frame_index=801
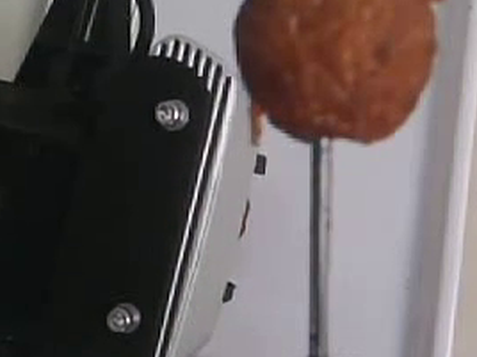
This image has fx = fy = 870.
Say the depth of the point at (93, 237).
0.186m.

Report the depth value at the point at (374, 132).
0.097m.

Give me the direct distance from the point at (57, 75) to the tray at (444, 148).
0.166m.

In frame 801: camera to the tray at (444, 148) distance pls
0.325m.

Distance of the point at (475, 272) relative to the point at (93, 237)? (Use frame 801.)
0.174m.

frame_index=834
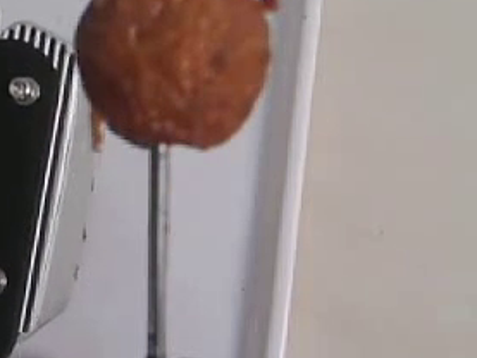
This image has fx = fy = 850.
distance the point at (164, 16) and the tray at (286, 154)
0.240m.

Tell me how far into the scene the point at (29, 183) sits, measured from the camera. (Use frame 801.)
0.196m.

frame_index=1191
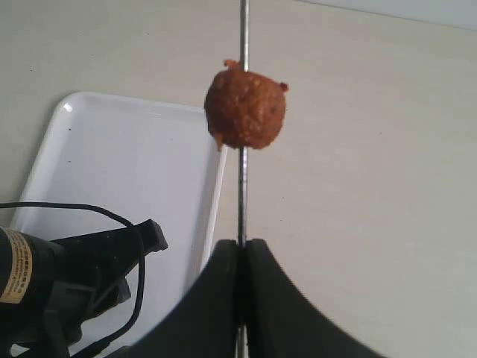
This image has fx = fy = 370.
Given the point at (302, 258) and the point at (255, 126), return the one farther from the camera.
The point at (302, 258).

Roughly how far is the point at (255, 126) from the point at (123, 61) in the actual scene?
0.391m.

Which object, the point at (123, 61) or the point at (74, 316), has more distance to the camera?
The point at (123, 61).

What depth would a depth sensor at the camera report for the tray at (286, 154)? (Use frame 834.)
0.333m.

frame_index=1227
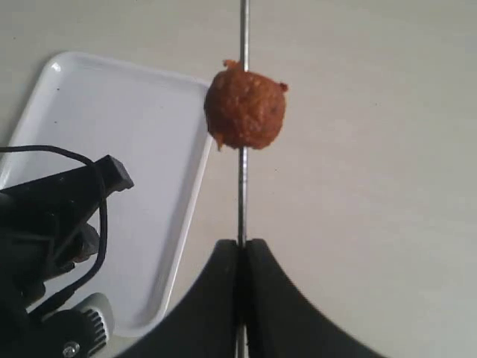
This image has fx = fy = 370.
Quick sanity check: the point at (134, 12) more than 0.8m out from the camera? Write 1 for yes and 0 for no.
0

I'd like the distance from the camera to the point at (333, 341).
0.065m.

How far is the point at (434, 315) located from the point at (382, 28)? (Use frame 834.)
0.111m.

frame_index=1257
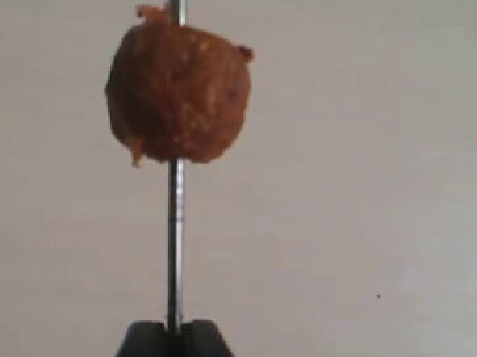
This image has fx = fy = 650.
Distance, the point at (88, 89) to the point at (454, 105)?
0.168m.

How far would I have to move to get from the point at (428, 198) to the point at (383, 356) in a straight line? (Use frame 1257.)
0.074m.

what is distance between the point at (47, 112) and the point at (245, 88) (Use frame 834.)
0.093m.

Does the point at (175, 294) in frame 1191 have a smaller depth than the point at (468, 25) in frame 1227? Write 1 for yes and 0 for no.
1

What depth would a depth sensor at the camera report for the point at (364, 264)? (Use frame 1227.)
0.347m.

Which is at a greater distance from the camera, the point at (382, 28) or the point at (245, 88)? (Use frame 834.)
The point at (382, 28).

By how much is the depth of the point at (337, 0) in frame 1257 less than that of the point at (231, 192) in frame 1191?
0.077m.

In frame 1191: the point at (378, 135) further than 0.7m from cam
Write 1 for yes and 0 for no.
0

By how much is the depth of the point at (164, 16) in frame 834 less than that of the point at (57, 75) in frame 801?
0.116m.

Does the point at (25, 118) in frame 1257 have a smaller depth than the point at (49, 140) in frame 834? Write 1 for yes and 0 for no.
0

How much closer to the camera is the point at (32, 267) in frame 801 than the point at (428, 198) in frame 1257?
0.110m.

